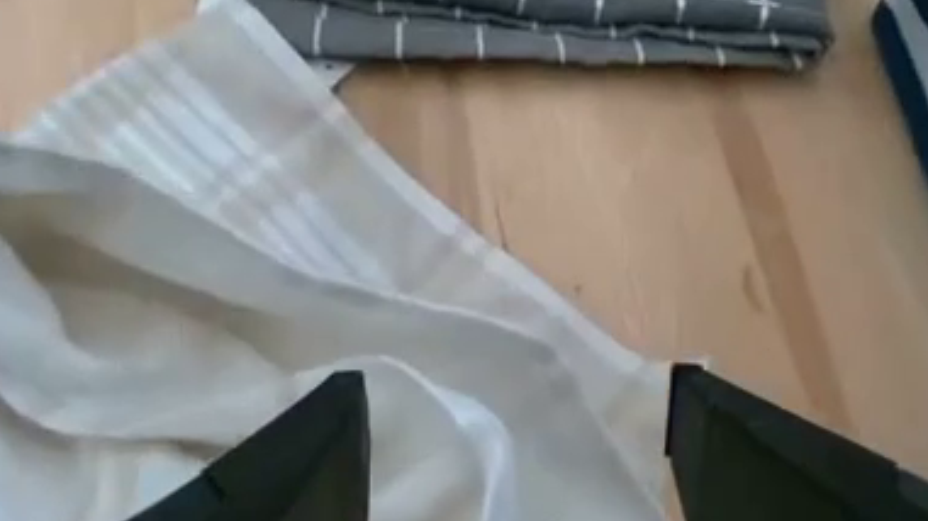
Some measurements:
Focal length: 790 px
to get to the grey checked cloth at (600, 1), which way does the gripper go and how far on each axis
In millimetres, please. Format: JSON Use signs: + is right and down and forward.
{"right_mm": 50, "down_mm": -51, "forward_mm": 232}
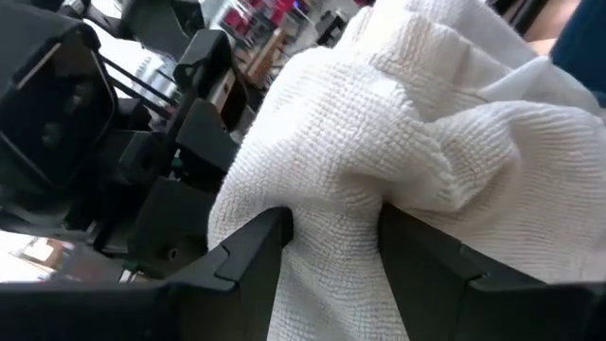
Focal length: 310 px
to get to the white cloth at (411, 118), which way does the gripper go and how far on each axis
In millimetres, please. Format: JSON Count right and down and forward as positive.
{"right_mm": 21, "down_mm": -39, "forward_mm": -10}
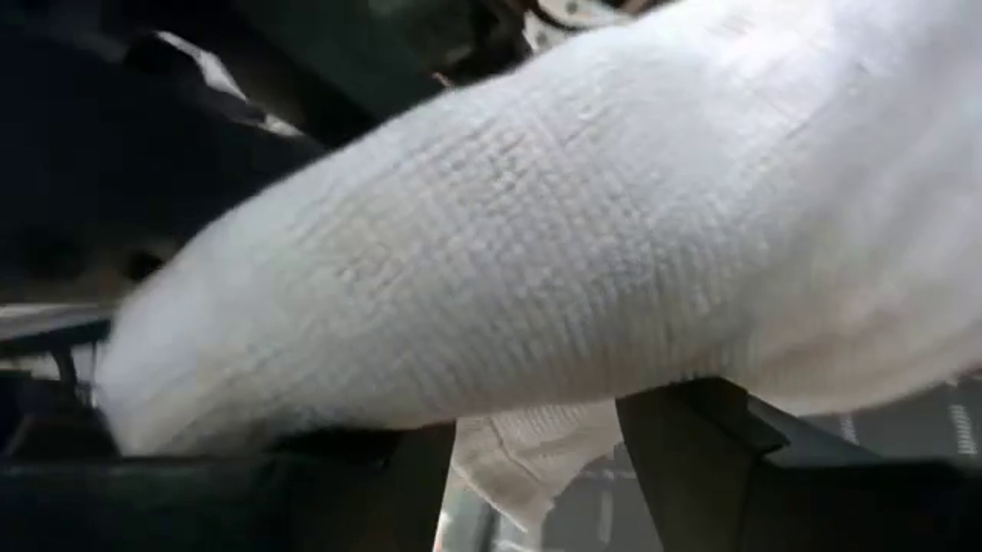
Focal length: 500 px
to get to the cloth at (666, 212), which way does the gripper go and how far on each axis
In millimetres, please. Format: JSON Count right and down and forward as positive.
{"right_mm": 14, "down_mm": -40, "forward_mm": -29}
